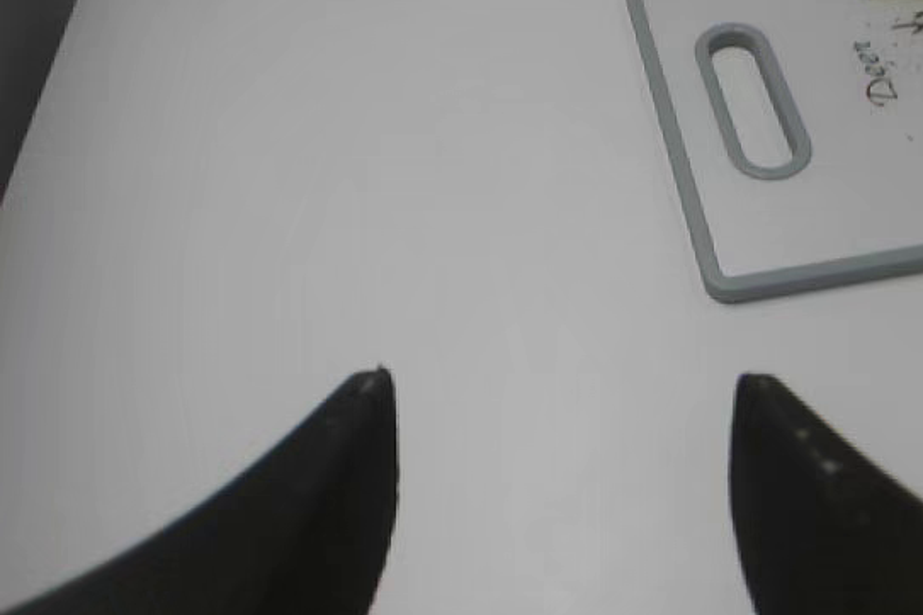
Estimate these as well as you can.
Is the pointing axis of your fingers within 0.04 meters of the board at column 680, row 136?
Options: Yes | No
No
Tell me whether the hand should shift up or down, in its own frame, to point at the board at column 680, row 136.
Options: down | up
down
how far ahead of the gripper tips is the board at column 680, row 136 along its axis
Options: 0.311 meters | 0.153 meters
0.311 meters
